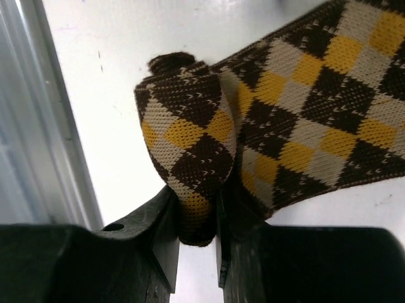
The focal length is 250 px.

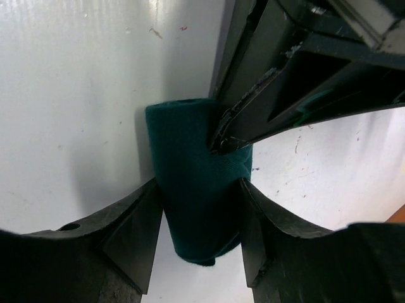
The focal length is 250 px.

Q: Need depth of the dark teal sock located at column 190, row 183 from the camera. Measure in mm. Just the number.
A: 129
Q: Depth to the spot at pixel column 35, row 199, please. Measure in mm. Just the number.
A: 127
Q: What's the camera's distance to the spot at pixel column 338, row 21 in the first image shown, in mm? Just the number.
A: 95
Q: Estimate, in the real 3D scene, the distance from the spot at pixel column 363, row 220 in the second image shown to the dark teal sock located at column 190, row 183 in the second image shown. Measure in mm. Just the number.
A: 228
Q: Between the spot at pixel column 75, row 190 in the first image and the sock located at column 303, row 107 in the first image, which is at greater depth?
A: spot at pixel column 75, row 190 in the first image
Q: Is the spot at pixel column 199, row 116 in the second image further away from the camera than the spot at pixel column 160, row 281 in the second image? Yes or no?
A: No
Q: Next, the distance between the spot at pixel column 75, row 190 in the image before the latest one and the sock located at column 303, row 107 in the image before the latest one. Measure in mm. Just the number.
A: 188
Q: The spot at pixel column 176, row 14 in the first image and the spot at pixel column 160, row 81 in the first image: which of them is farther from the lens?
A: spot at pixel column 176, row 14 in the first image
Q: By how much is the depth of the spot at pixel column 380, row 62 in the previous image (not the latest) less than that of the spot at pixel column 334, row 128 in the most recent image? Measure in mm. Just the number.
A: 100
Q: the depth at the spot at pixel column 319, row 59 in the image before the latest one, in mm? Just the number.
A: 100
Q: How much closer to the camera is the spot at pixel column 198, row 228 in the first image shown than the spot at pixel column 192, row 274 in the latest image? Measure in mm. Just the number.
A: 79
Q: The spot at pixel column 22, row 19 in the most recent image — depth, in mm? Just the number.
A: 101
